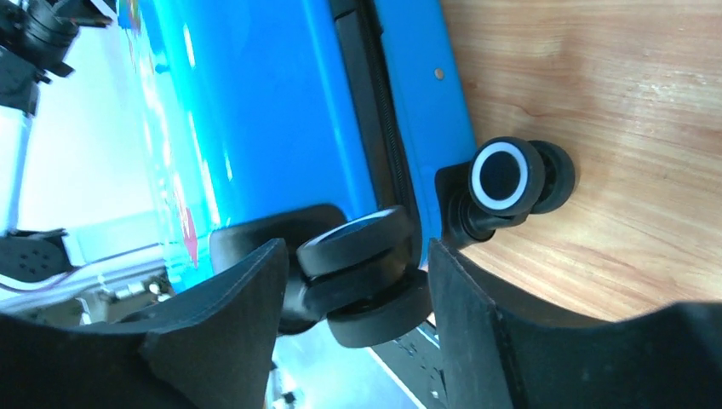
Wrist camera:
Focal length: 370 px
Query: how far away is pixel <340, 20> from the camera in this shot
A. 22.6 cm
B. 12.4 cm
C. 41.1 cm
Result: A
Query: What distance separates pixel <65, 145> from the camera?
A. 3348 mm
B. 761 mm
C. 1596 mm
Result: B
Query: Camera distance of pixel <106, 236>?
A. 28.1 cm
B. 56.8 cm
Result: B
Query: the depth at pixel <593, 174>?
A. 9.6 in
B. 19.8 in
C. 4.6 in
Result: A
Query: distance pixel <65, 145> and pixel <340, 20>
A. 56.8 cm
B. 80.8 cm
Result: B
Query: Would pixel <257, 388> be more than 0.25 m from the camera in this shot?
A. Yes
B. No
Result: B
